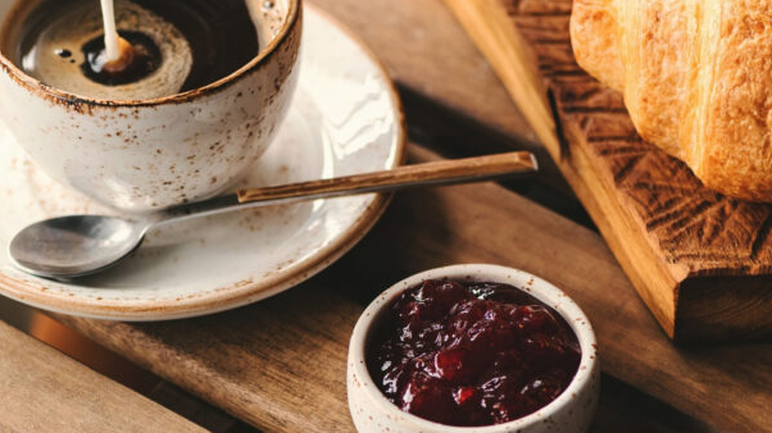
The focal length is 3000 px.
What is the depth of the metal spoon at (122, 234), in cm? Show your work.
Opposite edges: (11, 258), (533, 155)
Real span parallel to the image plane ~ 15.8 cm
Span in the image = sqrt((533 - 11)**2 + (258 - 155)**2) = 532 px
Depth = focal length * real span / span in the image = 3000 * 15.8 / 532 = 89.1 cm
